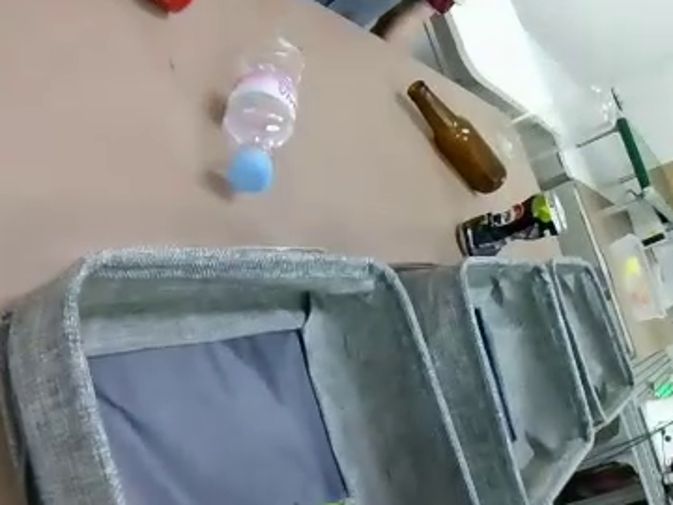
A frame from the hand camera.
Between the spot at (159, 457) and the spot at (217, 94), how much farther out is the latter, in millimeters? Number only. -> 184
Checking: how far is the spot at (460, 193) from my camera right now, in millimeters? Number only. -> 897
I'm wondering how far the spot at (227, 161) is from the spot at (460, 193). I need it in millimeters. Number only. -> 449
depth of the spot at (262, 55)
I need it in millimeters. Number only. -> 622
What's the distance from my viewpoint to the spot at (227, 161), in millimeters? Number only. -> 525
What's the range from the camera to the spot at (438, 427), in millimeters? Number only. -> 472
